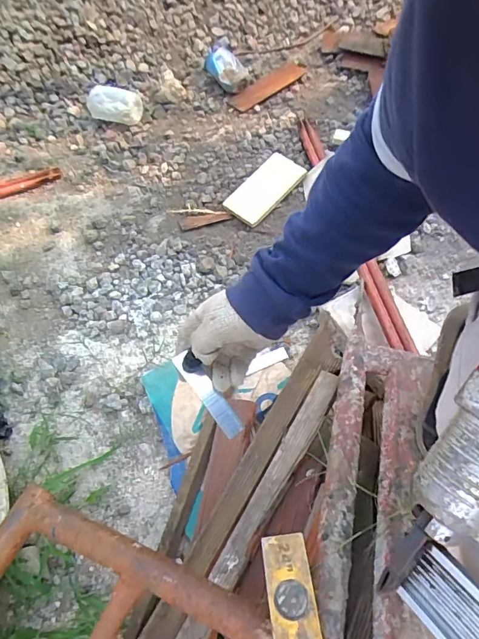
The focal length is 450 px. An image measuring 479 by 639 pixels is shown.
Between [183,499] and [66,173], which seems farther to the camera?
[66,173]

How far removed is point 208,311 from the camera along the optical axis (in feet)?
1.68

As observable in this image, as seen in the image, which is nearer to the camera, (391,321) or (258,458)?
(258,458)

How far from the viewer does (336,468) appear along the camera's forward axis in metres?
0.59

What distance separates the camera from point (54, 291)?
39.64 inches

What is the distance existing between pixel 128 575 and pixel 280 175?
0.91m

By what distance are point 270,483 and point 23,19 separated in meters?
1.52

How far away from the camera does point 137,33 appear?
1.39m

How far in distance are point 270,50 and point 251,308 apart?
122.0cm

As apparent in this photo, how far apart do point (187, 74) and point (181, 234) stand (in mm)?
640

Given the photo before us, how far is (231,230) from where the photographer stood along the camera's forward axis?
41.89 inches

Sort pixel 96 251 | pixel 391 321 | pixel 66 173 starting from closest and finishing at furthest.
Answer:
pixel 391 321 → pixel 96 251 → pixel 66 173

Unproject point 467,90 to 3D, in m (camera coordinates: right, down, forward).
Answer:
(0.097, -0.097, 0.189)

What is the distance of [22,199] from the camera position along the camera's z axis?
115.1 centimetres

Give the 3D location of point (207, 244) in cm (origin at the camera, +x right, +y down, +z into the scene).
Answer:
(-7.5, -17.4, 103.0)

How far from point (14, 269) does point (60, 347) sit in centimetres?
24.8

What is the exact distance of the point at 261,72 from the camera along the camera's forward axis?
132.2 cm

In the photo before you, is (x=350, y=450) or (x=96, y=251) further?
(x=96, y=251)

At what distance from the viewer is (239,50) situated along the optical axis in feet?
4.53

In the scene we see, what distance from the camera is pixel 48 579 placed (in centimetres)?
72.8

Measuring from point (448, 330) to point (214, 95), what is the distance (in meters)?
1.03

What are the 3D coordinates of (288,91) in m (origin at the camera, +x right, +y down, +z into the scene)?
(0.142, -0.663, 1.297)

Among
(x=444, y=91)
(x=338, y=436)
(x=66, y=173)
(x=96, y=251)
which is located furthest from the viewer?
(x=66, y=173)
